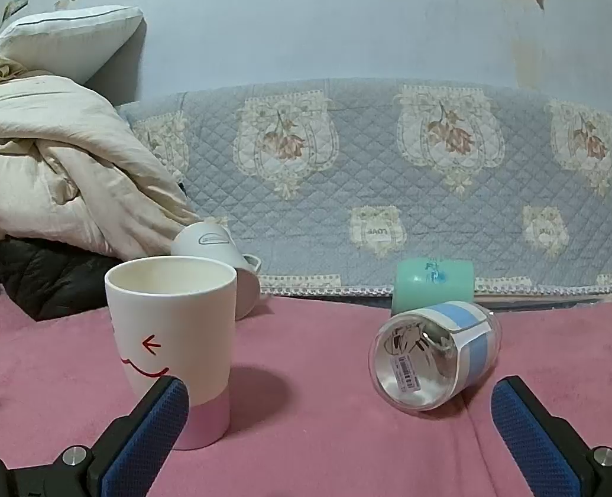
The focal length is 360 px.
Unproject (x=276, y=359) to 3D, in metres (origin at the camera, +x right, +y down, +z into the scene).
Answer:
(-0.028, 0.098, 0.315)

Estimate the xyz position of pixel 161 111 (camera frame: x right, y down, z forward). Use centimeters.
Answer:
(-30.7, -28.7, 68.3)

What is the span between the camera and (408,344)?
25.7cm

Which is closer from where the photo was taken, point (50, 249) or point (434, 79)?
point (50, 249)

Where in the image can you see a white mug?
(217, 253)

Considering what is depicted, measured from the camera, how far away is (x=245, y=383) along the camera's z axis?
0.273 metres

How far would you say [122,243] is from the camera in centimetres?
43.5

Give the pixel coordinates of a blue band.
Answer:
[477,356]

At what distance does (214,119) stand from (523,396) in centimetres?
68.6

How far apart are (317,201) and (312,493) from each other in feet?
1.593

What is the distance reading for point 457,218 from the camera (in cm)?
54.7

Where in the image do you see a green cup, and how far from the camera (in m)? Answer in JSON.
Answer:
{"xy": [433, 282], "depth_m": 0.373}

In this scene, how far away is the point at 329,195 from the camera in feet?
1.971

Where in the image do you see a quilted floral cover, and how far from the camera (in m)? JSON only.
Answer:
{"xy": [430, 170], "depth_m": 0.567}

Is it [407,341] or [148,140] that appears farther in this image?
[148,140]

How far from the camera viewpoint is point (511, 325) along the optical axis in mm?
381

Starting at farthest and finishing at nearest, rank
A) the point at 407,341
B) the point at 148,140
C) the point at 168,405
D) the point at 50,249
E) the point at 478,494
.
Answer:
1. the point at 148,140
2. the point at 50,249
3. the point at 407,341
4. the point at 478,494
5. the point at 168,405

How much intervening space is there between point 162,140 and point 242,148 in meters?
0.185

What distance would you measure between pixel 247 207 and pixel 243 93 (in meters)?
0.228

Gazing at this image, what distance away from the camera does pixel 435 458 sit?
0.202 meters

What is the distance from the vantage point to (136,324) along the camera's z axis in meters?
0.167
